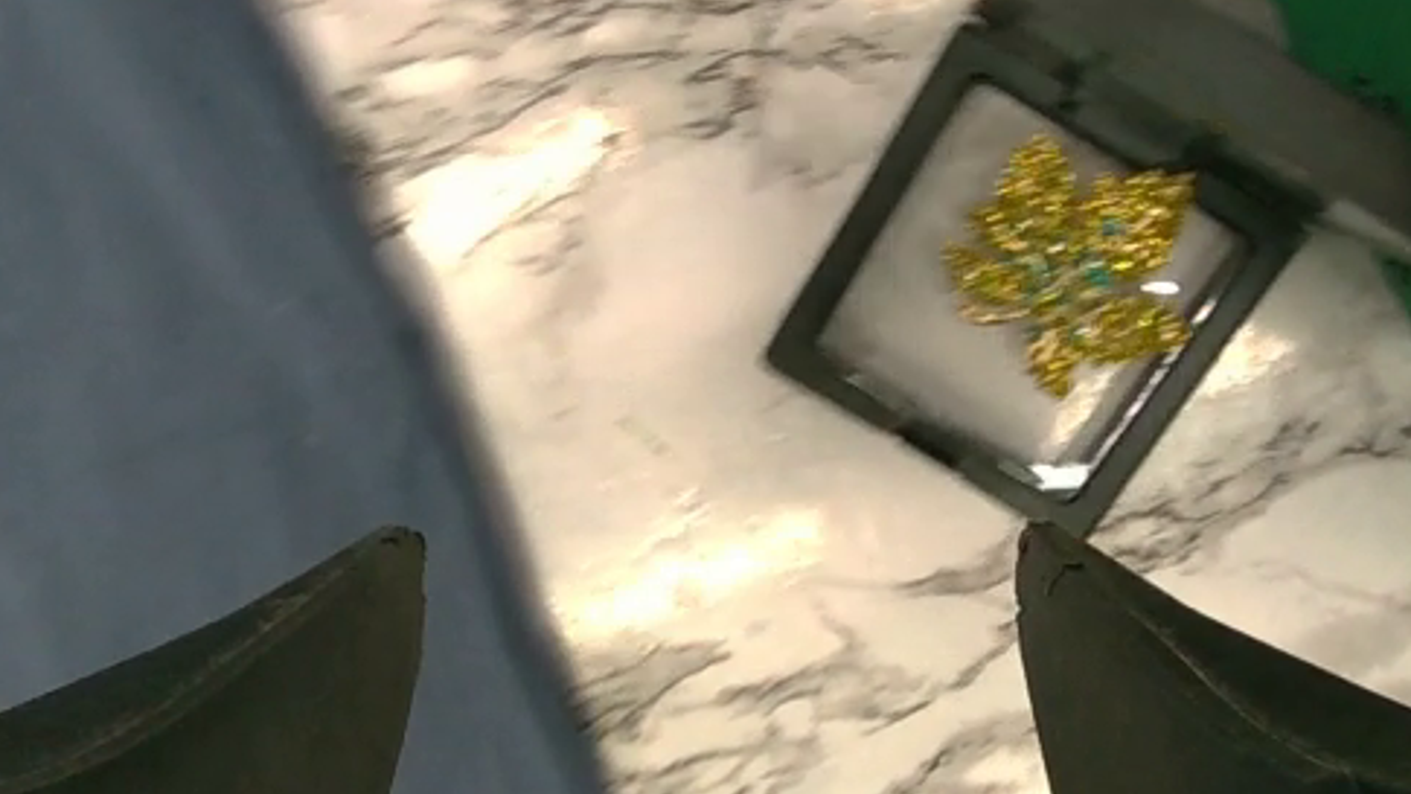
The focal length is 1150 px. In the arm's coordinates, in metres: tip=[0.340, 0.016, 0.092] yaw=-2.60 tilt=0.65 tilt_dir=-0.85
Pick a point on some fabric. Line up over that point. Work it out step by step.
Fabric: pixel (129, 370)
Where the gripper would land: (780, 416)
Offset right in the picture ~ -0.133 m
Offset up in the picture ~ 0.008 m
Picture right, in the arm's axes = (cos(yaw), sin(yaw)) = (cos(-2.60), sin(-2.60)) = (-0.857, -0.516)
Picture up, in the arm's axes = (-sin(yaw), cos(yaw)) = (0.516, -0.857)
Move = offset right * picture right + offset up * picture up = -0.133 * (-0.857, -0.516) + 0.008 * (0.516, -0.857) = (0.118, 0.062) m
New position = tip + move = (0.340, 0.016) + (0.118, 0.062) = (0.458, 0.078) m
Distance to move = sqrt(0.118**2 + 0.062**2) = 0.133 m
Lined up already (within 0.02 m)? 0.133 >= 0.02, so no
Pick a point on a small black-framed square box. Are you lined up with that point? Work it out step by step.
Small black-framed square box: pixel (1086, 56)
Where the gripper would land: (780, 416)
Offset right in the picture ~ 0.044 m
Offset up in the picture ~ 0.062 m
Picture right, in the arm's axes = (cos(yaw), sin(yaw)) = (cos(-2.60), sin(-2.60)) = (-0.857, -0.516)
Picture up, in the arm's axes = (-sin(yaw), cos(yaw)) = (0.516, -0.857)
Move = offset right * picture right + offset up * picture up = 0.044 * (-0.857, -0.516) + 0.062 * (0.516, -0.857) = (-0.006, -0.076) m
New position = tip + move = (0.340, 0.016) + (-0.006, -0.076) = (0.334, -0.060) m
Distance to move = sqrt((-0.006)**2 + (-0.076)**2) = 0.076 m
Lined up (within 0.02 m)? 0.076 >= 0.02, so no
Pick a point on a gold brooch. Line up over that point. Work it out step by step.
Gold brooch: pixel (1054, 260)
Where the gripper would land: (780, 416)
Offset right in the picture ~ 0.048 m
Offset up in the picture ~ 0.032 m
Picture right, in the arm's axes = (cos(yaw), sin(yaw)) = (cos(-2.60), sin(-2.60)) = (-0.857, -0.516)
Picture up, in the arm's axes = (-sin(yaw), cos(yaw)) = (0.516, -0.857)
Move = offset right * picture right + offset up * picture up = 0.048 * (-0.857, -0.516) + 0.032 * (0.516, -0.857) = (-0.025, -0.052) m
New position = tip + move = (0.340, 0.016) + (-0.025, -0.052) = (0.315, -0.036) m
Distance to move = sqrt((-0.025)**2 + (-0.052)**2) = 0.058 m
Lined up already (within 0.02 m)? 0.058 >= 0.02, so no
